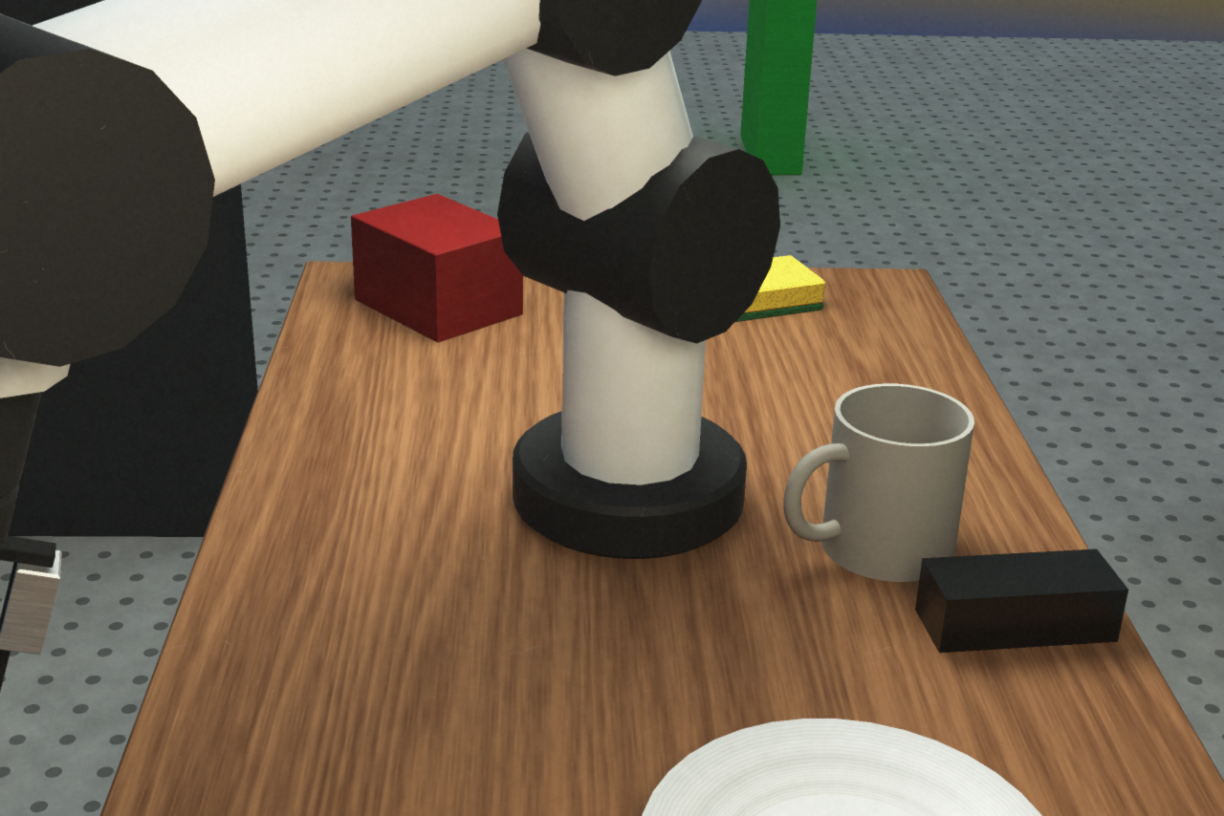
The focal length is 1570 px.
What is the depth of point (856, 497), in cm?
88.5
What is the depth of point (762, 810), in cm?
71.5
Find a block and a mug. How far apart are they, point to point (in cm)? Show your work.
Block: pixel (1020, 600), depth ≈ 82.8 cm
Mug: pixel (888, 481), depth ≈ 87.0 cm
Offset in the image plane ≈ 8.7 cm
Depth offset = 87.0 - 82.8 = 4.2 cm
Distance = √(offset in the image plane² + depth offset²) = √(8.7² + 4.2²) = 9.7 cm
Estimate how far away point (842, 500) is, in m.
0.895
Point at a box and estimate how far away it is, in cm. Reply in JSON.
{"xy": [434, 267], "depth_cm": 114.6}
